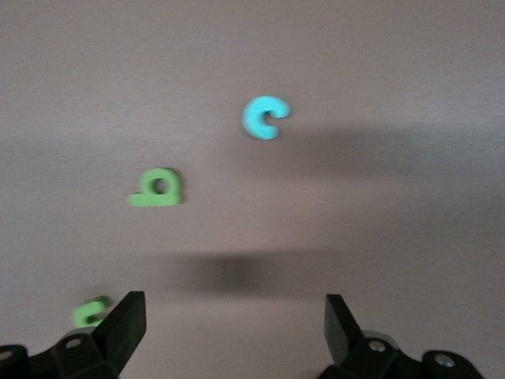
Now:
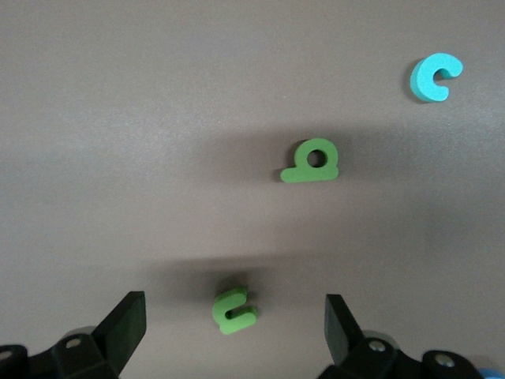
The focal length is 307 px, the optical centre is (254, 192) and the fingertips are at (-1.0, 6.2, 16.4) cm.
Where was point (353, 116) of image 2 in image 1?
[193, 149]
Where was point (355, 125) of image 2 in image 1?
[194, 158]
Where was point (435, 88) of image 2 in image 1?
[264, 127]
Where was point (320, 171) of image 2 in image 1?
[164, 198]
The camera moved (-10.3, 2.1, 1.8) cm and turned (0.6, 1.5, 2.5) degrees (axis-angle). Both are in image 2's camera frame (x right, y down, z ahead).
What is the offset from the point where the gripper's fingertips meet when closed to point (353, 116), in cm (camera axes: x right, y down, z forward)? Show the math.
In image 1: (193, 149)
Lens distortion: small
Without the rotation = (193, 149) rotated by (-0.6, -1.5, -2.5) degrees = (183, 155)
Parallax in x = 183 - 353 = -170 px
Pixels from centre = 183 - 254 = -71 px
Depth = (focal length · move right - pixels from centre · move ahead) / parallax = (307 · (-10.3) - (-71) · 1.8) / (-170) = (-3162.1 - (-127.8)) / (-170) = -3034.3 / (-170) = 17.8 cm
Right of the camera = (x - centre x) · depth / focal length = (353 - 254) · 17.8 / 307 = 5.7 cm
Down from the camera = (y - centre y) · depth / focal length = (116 - 192) · 17.8 / 307 = -4.4 cm
From the fingertips = (right, down, depth) - fingertips = (5.7, -4.4, 17.8) - (-1.0, 6.2, 16.4) = (6.7, -10.6, 1.4) cm
Would the fingertips close on that exact spot? no
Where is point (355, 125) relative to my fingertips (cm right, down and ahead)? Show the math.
In image 1: (194, 158)
Lens distortion: small
Without the rotation = (194, 158) rotated by (-0.6, -1.5, -2.5) degrees = (184, 164)
Parallax in x = 184 - 355 = -171 px
Pixels from centre = 184 - 254 = -70 px
Depth = (focal length · move right - pixels from centre · move ahead) / parallax = (307 · (-10.3) - (-70) · 1.8) / (-171) = (-3162.1 - (-126)) / (-171) = -3036.1 / (-171) = 17.8 cm
Right of the camera = (x - centre x) · depth / focal length = (355 - 254) · 17.8 / 307 = 5.9 cm
Down from the camera = (y - centre y) · depth / focal length = (125 - 192) · 17.8 / 307 = -3.9 cm
From the fingertips = (right, down, depth) - fingertips = (5.9, -3.9, 17.8) - (-1.0, 6.2, 16.4) = (6.9, -10.1, 1.4) cm
Would the fingertips close on that exact spot? no
